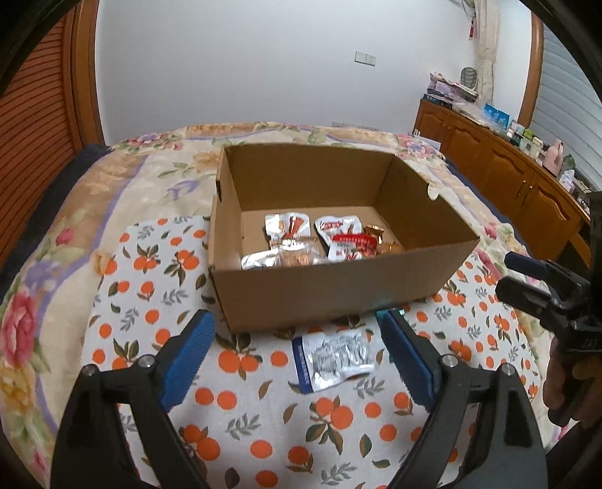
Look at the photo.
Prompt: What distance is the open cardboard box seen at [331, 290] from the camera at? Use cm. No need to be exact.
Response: 21 centimetres

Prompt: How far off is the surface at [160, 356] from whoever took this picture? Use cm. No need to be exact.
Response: 7 centimetres

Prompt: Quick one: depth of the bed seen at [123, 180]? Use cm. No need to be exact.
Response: 45 centimetres

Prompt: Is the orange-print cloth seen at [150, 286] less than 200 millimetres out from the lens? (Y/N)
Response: N

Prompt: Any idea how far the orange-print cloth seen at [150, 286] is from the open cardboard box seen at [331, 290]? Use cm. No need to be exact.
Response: 24 centimetres

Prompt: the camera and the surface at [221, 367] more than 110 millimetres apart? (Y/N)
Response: Y

